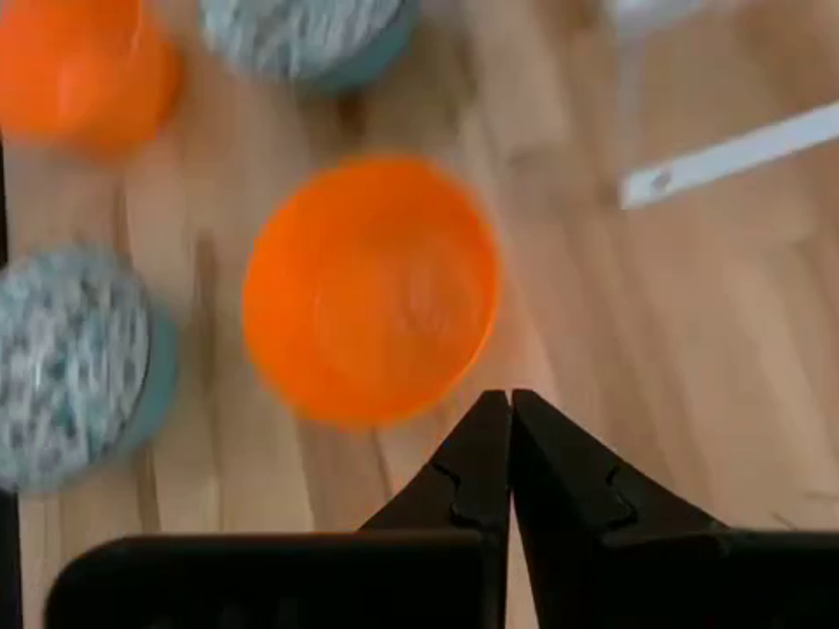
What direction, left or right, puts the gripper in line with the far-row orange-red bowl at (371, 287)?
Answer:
left
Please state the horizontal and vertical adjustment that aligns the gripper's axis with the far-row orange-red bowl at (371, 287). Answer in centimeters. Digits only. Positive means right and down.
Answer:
-5.5, 3.3
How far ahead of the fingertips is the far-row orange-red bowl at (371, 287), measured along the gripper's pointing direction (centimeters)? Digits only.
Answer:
18.2
